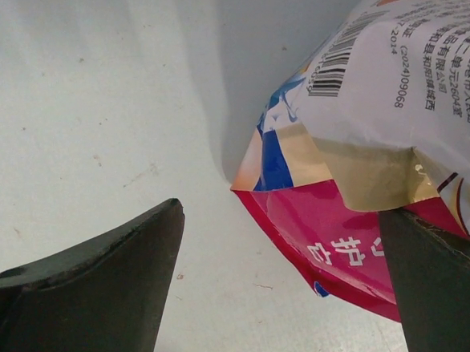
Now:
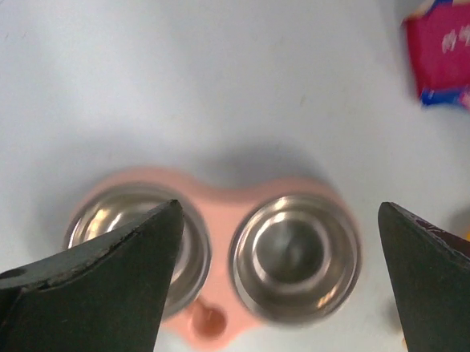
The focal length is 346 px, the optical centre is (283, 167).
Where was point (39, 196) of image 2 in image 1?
out of view
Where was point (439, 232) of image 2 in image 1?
on the gripper
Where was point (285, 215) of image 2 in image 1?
out of view
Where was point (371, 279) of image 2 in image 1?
out of view
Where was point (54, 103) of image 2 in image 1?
out of view
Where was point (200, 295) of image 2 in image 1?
out of view
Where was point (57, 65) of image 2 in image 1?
out of view
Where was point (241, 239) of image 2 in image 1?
out of view
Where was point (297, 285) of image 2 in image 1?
out of view
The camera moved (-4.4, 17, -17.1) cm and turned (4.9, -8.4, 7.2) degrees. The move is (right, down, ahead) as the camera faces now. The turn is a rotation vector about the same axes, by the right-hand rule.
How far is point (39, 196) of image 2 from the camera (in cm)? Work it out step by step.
In image 1: out of view, so can't triangulate
Depth ≈ 35.1 cm
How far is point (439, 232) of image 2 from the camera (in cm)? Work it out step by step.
In image 1: it moves with the camera, so can't triangulate
Depth ≈ 10.6 cm
